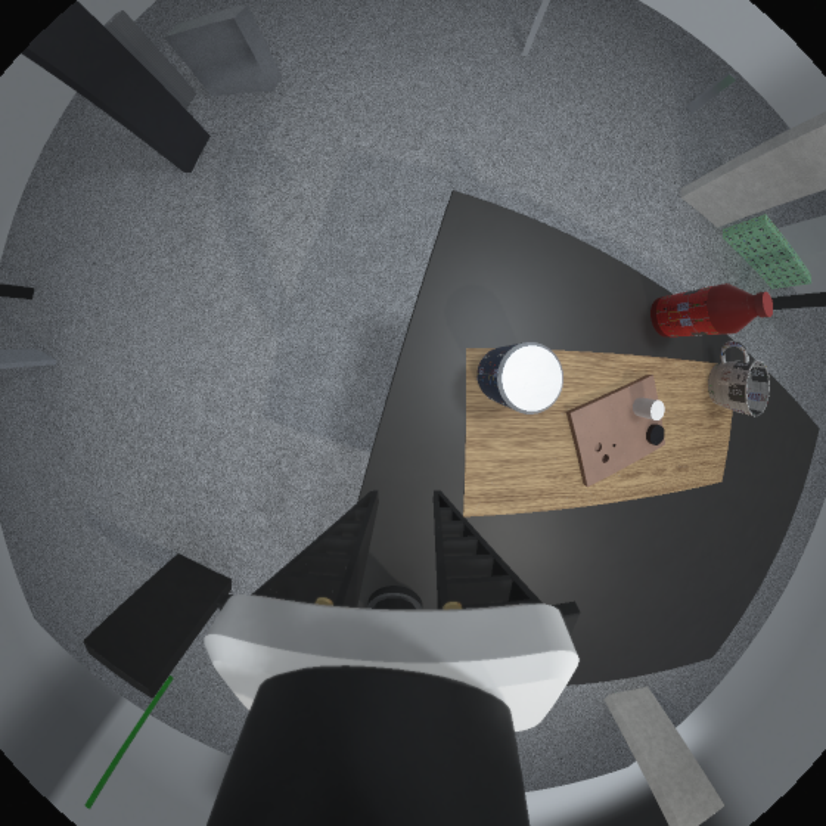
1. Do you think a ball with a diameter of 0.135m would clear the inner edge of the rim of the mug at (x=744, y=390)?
No
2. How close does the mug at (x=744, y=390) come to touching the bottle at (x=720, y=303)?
0.095m
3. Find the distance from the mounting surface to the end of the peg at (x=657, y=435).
0.012m
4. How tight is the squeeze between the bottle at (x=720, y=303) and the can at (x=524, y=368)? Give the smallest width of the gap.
0.237m
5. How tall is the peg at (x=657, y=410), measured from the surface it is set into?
0.044m
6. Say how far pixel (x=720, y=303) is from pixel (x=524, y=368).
0.287m
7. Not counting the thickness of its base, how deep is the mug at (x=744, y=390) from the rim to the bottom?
0.096m
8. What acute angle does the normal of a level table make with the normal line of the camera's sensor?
8 degrees
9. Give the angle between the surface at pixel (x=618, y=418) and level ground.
0 degrees
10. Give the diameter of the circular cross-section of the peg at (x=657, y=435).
0.032m
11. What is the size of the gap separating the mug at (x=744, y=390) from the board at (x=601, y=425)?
0.144m
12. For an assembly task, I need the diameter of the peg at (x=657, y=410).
0.028m
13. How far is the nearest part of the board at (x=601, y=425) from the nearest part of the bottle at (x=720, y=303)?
0.071m
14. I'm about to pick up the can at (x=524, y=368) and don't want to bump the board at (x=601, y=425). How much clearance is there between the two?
0.070m
